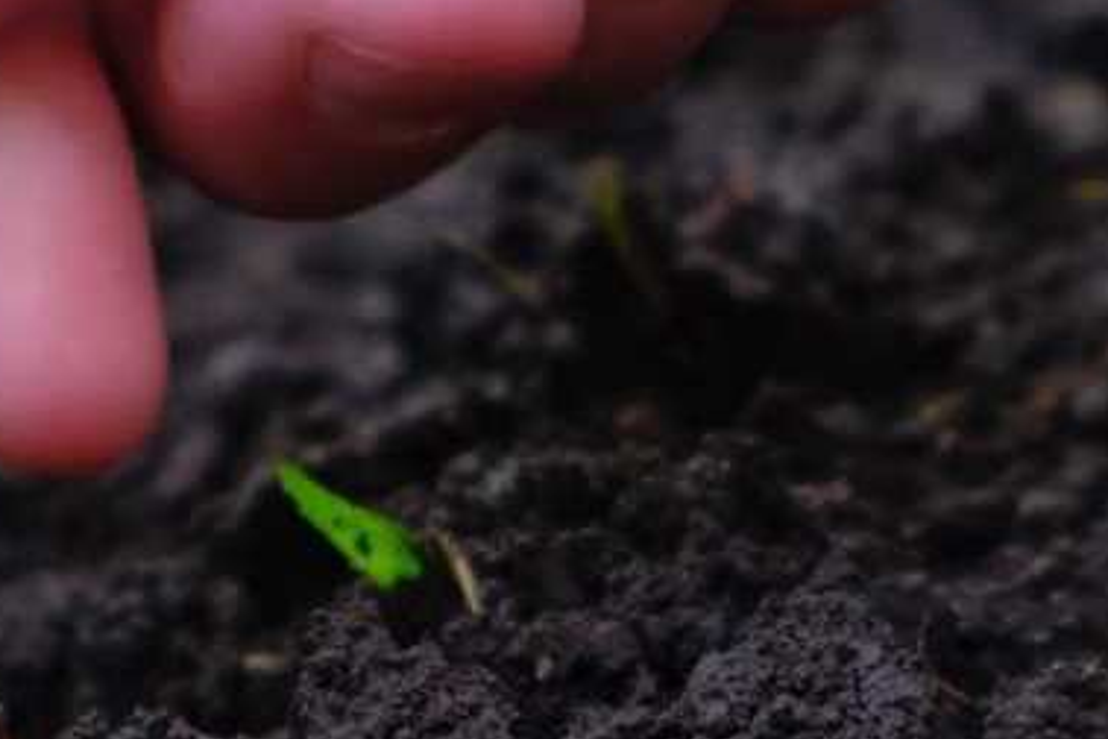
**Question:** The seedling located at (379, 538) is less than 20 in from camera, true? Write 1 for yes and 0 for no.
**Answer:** 1

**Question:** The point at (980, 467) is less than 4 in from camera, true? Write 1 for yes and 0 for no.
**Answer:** 0

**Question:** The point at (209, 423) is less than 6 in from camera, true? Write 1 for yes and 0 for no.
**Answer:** 0

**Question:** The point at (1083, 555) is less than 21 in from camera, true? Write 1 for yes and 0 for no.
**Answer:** 1

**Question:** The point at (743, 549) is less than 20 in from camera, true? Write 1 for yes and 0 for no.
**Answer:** 1

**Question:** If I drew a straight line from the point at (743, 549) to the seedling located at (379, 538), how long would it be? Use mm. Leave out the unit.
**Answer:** 19

